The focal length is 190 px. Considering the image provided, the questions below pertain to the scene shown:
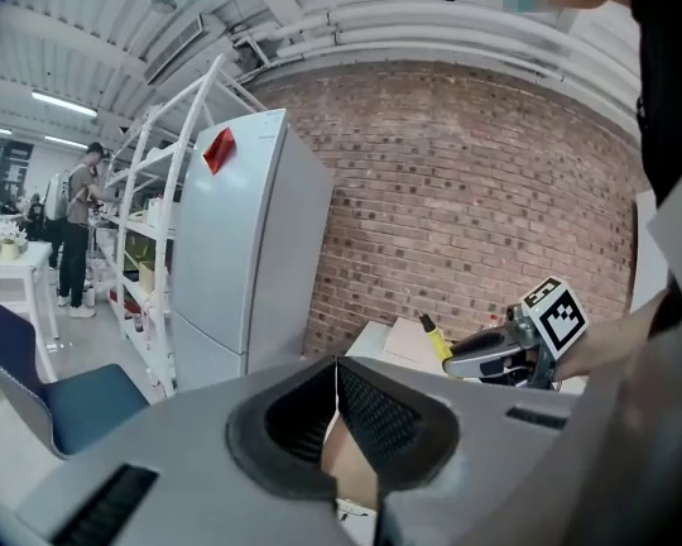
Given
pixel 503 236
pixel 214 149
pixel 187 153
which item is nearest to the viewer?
pixel 214 149

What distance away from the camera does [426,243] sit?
939 mm

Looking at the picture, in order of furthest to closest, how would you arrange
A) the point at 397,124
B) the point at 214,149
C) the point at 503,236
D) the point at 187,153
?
1. the point at 397,124
2. the point at 503,236
3. the point at 187,153
4. the point at 214,149

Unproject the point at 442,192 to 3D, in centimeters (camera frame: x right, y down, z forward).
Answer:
(54.0, -41.8, 89.3)

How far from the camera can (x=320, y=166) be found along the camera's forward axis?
2.654 ft

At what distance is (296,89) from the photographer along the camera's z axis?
111.0 cm

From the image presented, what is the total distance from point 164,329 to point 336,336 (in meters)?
0.94

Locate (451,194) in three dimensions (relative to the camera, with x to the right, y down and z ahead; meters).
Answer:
(0.584, -0.408, 0.879)

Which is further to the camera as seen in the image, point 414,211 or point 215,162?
point 414,211

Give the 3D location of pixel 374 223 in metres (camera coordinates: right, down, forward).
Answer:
(0.185, -0.273, 1.014)

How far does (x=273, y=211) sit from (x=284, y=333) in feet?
1.85

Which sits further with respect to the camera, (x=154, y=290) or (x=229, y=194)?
(x=154, y=290)

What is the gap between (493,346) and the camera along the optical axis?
20.9 cm

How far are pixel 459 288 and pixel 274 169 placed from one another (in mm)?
988

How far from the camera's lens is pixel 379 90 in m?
0.93

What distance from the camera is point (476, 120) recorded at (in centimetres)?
78.3

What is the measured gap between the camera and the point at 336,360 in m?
0.10

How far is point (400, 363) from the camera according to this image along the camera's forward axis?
65.7 centimetres

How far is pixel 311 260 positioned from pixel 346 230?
0.909 ft

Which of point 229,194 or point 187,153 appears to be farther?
point 187,153

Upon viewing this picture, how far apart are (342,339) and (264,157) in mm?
998

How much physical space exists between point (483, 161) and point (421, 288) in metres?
0.79

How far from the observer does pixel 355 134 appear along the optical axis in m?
1.01
